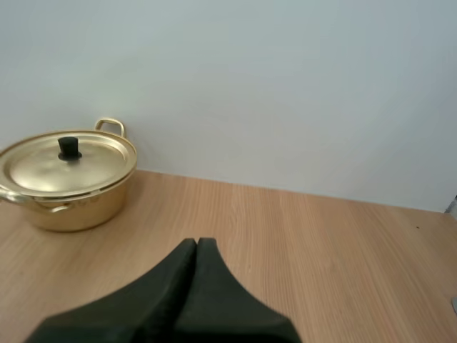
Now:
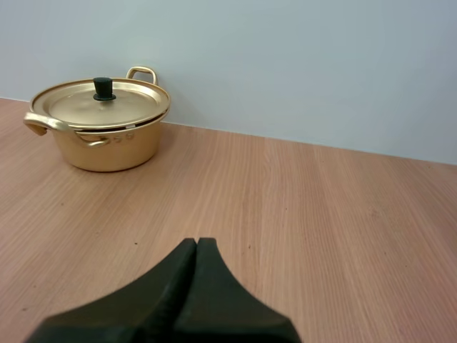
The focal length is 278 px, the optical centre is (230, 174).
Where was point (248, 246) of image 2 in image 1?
hidden
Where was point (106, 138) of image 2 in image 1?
[70, 203]
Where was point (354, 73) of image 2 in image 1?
[314, 128]
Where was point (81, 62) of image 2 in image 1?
[48, 111]
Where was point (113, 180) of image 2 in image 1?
[77, 241]
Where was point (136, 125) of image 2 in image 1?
[101, 189]
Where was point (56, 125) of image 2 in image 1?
[14, 198]
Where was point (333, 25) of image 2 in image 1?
[293, 86]
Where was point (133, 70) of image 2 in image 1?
[101, 121]
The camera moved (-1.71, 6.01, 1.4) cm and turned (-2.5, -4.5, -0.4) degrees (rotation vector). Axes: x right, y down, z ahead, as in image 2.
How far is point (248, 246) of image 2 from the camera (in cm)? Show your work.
In image 1: hidden, so can't triangulate
Depth ~ 28.5 cm
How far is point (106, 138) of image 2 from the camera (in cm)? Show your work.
In image 1: (70, 203)
Lens distortion: small
Corrected for the turn = (70, 203) rotated by (2.5, 4.5, 0.4) degrees = (98, 189)
Disparity in y = 189 - 138 = 51 px
Pixels from centre = 189 - 174 = 15 px
Depth = (focal length * move down - pixels from centre * move ahead) / disparity = (278 * 6.01 - 15 * 1.4) / 51 = (1670.78 - 21) / 51 = 1649.78 / 51 = 32.3 cm
